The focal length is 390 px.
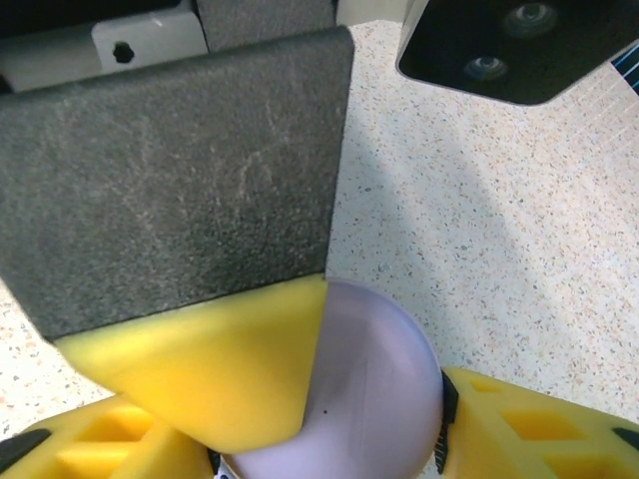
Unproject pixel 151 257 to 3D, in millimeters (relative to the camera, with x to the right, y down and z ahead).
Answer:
(-22, 2, 51)

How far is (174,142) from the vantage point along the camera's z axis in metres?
0.046

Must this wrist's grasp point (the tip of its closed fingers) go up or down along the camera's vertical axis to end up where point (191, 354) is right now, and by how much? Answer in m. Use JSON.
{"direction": "up", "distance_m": 0.019}

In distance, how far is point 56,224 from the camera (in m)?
0.047

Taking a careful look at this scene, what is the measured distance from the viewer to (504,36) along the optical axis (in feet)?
0.271

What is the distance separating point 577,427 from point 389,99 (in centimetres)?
32.9

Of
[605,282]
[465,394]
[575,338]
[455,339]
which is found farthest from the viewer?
[605,282]

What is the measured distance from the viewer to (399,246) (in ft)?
0.928

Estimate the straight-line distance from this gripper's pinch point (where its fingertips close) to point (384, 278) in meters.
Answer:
0.180

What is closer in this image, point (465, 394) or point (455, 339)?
point (465, 394)

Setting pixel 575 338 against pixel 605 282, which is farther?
pixel 605 282

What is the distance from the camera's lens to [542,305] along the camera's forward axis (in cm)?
29.2

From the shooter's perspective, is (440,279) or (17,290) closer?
(17,290)

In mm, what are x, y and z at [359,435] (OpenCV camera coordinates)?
(8, 39, 79)

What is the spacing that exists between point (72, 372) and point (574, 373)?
0.316 metres

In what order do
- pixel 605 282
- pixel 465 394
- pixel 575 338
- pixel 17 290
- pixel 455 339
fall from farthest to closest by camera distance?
pixel 605 282 > pixel 575 338 > pixel 455 339 > pixel 465 394 > pixel 17 290

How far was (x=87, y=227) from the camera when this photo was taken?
0.048m

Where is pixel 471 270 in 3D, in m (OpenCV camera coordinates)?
(0.112, 0.020, 0.289)

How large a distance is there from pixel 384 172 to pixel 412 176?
0.96 inches

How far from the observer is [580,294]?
0.306 meters

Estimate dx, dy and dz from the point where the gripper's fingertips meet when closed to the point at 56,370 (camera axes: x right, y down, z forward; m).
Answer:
(-0.135, 0.030, 0.102)

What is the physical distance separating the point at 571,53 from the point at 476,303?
0.719 feet

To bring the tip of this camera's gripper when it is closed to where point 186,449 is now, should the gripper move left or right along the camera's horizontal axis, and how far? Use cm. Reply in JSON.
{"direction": "left", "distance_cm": 2.6}

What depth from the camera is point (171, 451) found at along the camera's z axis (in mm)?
65

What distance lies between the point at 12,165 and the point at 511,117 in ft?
1.393

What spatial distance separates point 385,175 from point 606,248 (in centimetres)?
20.8

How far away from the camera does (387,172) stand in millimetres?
311
